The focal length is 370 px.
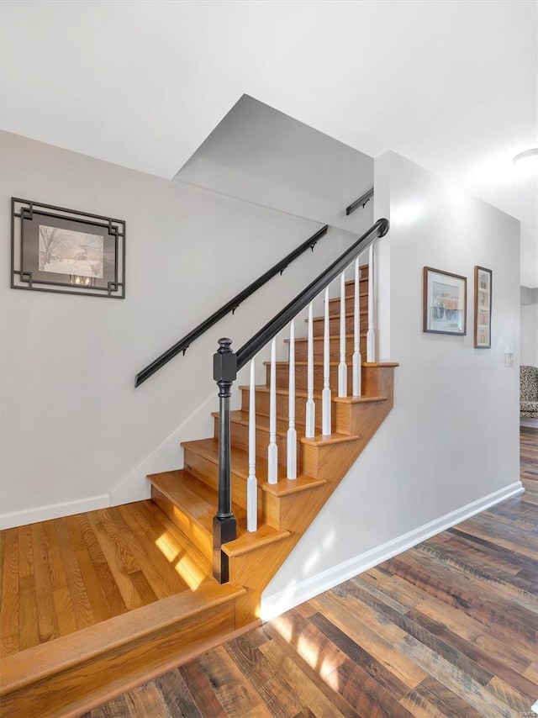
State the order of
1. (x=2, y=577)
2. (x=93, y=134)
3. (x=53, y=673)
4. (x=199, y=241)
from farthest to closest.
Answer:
(x=199, y=241)
(x=93, y=134)
(x=2, y=577)
(x=53, y=673)

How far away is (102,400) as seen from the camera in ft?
7.97

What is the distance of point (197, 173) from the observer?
108 inches

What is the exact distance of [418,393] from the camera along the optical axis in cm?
235

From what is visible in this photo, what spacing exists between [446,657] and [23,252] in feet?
9.43

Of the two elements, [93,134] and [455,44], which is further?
[93,134]

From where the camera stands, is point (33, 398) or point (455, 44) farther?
point (33, 398)

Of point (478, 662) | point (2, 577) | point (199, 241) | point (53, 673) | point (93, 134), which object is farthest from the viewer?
point (199, 241)

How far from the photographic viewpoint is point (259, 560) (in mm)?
1609

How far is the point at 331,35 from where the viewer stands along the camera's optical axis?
145 centimetres

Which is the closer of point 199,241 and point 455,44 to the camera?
point 455,44

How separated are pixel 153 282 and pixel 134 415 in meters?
0.95

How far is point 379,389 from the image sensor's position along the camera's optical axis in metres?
2.10

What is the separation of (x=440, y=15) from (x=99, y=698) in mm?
2705

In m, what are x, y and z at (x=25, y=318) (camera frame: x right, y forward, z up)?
(-1.45, 2.19, 0.24)

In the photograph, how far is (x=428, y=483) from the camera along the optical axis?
7.95 feet

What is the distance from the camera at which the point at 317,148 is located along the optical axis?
132 inches

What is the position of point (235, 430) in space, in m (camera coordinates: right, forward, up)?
(-0.22, 2.50, -0.49)

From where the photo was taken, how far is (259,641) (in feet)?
4.94

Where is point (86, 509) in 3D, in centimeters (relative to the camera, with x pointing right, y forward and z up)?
(-117, 237, -97)

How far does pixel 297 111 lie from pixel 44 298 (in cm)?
180

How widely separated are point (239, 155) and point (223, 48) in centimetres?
148

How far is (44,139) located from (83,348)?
1253 mm
